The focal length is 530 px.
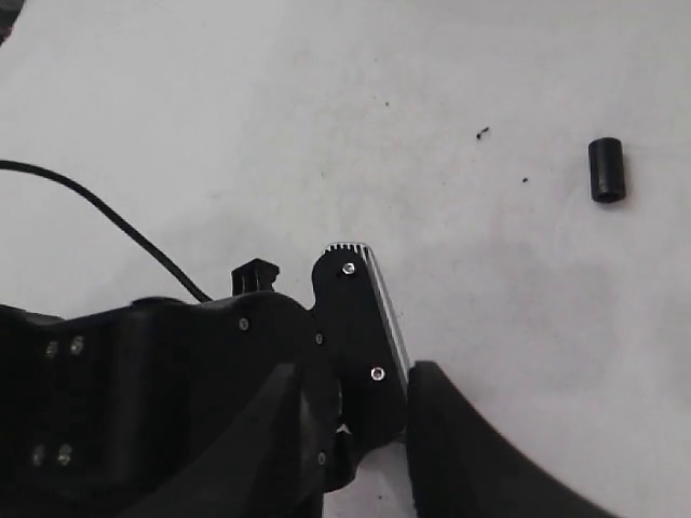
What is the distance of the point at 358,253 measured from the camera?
0.245 meters

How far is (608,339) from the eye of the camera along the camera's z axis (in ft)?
0.933

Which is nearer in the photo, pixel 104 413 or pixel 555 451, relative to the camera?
pixel 104 413

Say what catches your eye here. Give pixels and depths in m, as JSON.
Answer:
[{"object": "short black cylindrical sleeve", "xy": [608, 171], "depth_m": 0.292}]

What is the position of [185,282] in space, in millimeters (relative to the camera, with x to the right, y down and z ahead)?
(-127, 35, 404)

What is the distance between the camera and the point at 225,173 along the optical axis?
422 millimetres

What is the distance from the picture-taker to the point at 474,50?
36.4cm

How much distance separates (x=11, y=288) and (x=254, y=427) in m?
0.493

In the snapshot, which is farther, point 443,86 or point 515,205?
point 443,86

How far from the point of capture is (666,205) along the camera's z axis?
0.291 m

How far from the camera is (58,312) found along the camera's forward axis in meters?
0.450

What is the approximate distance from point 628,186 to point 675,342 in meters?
0.088

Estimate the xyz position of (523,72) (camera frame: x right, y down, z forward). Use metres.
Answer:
(0.111, -0.106, 0.346)

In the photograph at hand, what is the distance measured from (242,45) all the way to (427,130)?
0.634 feet

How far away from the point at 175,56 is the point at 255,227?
19.8 cm

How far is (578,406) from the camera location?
0.281 m

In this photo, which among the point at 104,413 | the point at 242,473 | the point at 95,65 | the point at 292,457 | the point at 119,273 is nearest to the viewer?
the point at 242,473

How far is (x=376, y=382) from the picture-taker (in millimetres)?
208
